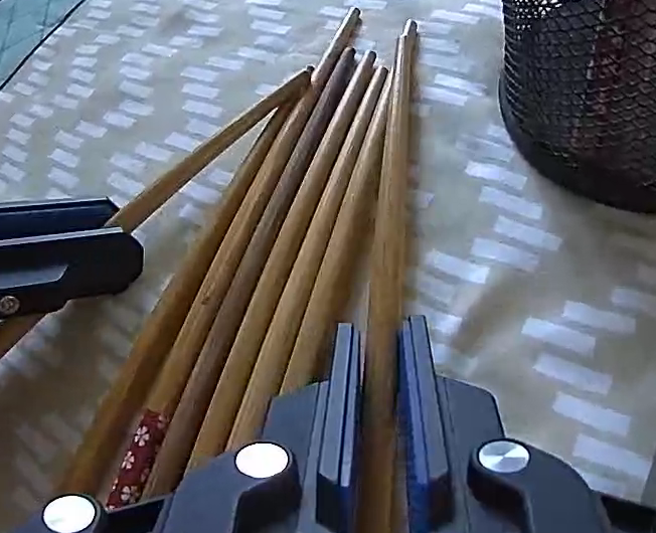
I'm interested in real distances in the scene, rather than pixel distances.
What's the distance between the spot at pixel (200,514) and the spot at pixel (11,132)? 19.8 cm
What's the distance from my viewpoint to the spot at pixel (200,514)? 7.3 cm
what depth is the spot at pixel (57,337) at 15.8 cm
Camera distance of the spot at pixel (299,337)? 13.4 cm
Depth of the spot at pixel (240,406) from the viewer? 12.9 cm
If you measured straight from the spot at pixel (299,337) to the spot at pixel (240,406) with a ruler, what would you get? 2.0 cm
